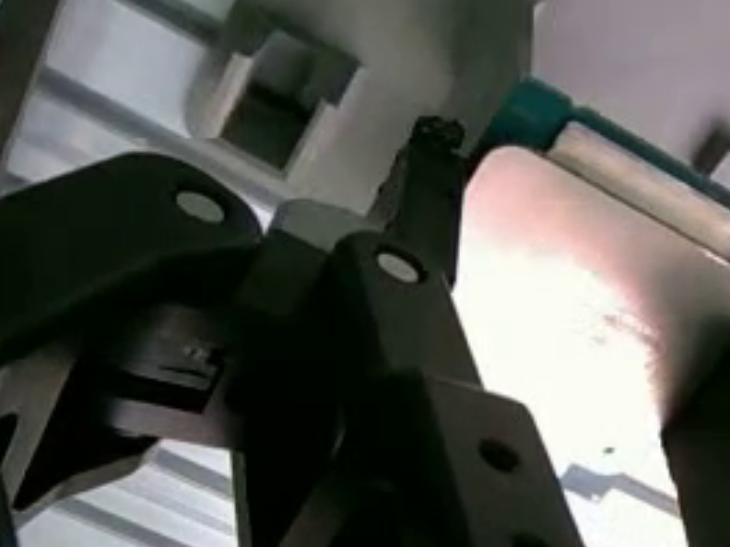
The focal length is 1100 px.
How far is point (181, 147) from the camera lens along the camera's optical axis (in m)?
0.360

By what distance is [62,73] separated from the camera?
355 mm

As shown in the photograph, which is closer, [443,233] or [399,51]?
[443,233]

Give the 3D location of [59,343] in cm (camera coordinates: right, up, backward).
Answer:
(-2.4, -0.6, -9.2)

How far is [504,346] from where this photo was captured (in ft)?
0.481

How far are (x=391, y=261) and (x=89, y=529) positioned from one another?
1.188 feet

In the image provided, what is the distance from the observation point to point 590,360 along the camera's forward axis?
5.79 inches

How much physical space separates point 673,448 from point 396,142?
0.207 meters

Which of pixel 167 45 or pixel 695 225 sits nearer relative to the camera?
pixel 695 225

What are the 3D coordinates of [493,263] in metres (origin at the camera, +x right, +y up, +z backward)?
(0.017, 0.001, -0.141)

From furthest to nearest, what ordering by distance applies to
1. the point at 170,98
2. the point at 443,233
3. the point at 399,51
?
the point at 170,98
the point at 399,51
the point at 443,233

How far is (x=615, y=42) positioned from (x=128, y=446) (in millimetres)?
247

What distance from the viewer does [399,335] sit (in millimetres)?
98

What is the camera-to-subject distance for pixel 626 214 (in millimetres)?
136

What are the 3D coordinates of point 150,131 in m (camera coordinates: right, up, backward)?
(-0.066, 0.044, -0.359)

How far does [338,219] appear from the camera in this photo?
0.124m

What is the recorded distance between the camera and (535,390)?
150mm

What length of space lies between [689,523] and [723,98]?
211mm

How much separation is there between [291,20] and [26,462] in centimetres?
24.9

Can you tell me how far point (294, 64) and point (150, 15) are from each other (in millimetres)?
49

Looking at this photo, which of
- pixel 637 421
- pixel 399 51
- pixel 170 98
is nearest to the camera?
pixel 637 421

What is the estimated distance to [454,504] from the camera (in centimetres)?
7.7

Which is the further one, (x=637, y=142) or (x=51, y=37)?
(x=51, y=37)
